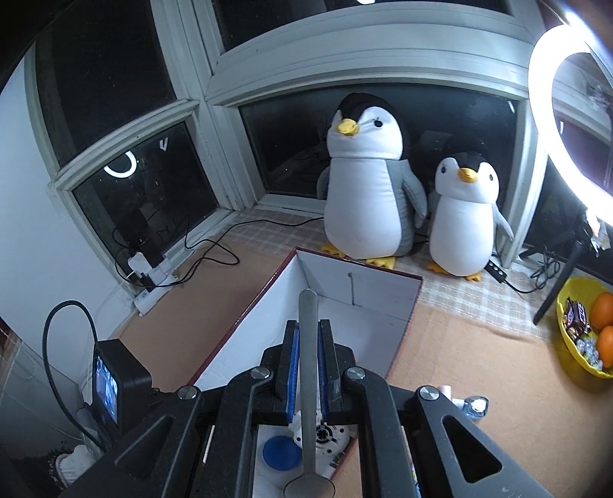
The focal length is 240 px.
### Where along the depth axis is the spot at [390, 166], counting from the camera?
0.332 meters

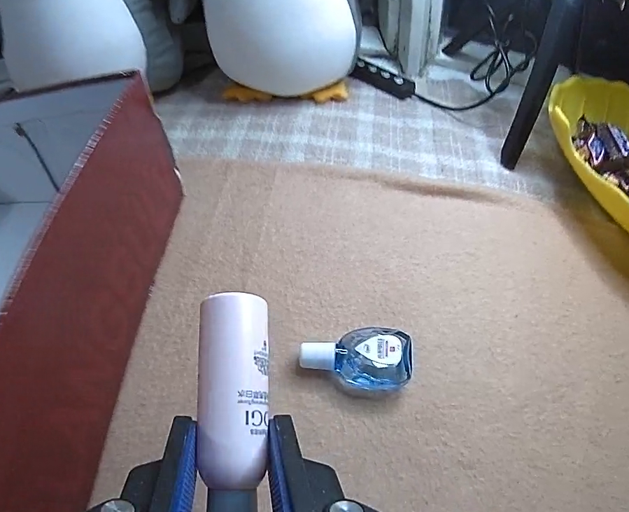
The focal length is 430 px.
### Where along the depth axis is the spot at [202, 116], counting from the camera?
0.350 meters

